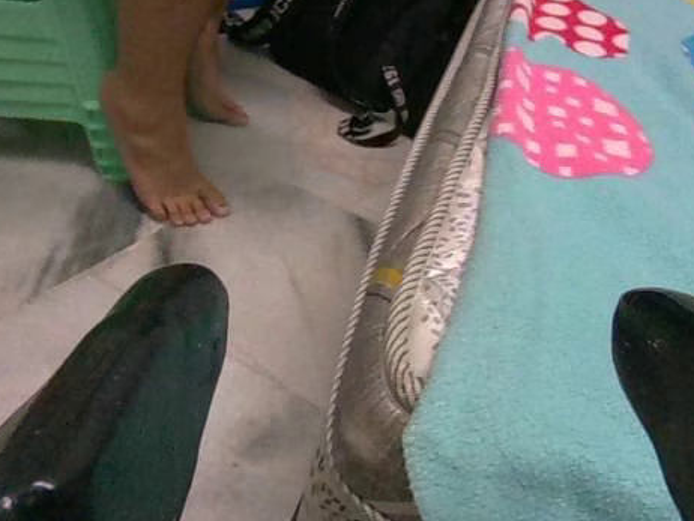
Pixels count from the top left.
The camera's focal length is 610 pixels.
Operator: What's the z-distance of pixel (x=580, y=41) from the camera? Use a full sentence.
Robot: In this image, the depth of pixel (x=580, y=41) is roughly 19.3 inches.
Operator: Need to know how much deeper pixel (x=690, y=98) is than pixel (x=580, y=274). Use a full sentence.
Robot: The distance from the camera to pixel (x=690, y=98) minus the distance to pixel (x=580, y=274) comes out to 6.0 inches.
Operator: What's the distance to pixel (x=570, y=221) from the camera position? Tell me briefly.
Robot: Pixel (x=570, y=221) is at a depth of 12.6 inches.
Operator: In this picture, how far from the camera is pixel (x=274, y=249)? Use a full sentence.
Robot: Seen from the camera, pixel (x=274, y=249) lies at a depth of 34.4 inches.
